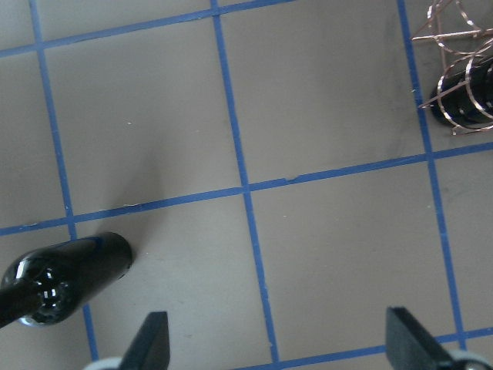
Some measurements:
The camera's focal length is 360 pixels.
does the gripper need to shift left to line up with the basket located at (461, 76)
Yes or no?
No
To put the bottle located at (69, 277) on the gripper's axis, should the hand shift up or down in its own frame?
down
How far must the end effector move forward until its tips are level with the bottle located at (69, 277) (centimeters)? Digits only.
15.5
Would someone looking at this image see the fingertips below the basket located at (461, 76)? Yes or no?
Yes
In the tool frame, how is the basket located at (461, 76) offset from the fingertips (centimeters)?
24.1 right, 16.2 up, 27.6 forward
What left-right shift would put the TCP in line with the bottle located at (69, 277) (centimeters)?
17.2 left
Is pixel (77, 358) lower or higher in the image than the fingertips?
Lower
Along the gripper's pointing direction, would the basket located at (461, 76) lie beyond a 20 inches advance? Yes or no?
No
